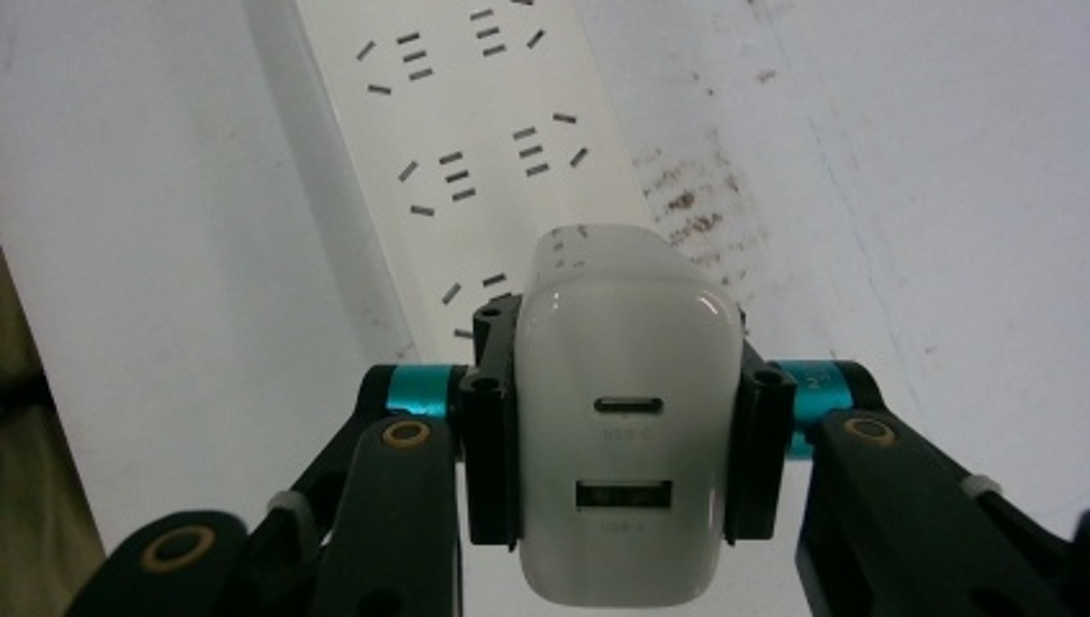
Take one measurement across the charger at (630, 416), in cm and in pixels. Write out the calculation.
Real span ≈ 2.9 cm
Endpoints: (520, 416), (731, 416)
Apparent span = 731 - 520 = 211 px
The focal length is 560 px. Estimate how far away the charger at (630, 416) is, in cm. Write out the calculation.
Distance from the camera = focal length × real span / apparent span = 560 × 2.9 / 211 = 7.7 cm
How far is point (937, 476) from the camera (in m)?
0.062
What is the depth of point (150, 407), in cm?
20.0
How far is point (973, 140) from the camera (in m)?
0.220
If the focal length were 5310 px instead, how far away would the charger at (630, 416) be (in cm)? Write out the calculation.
Distance from the camera = focal length × real span / apparent span = 5310 × 2.9 / 211 = 73.0 cm
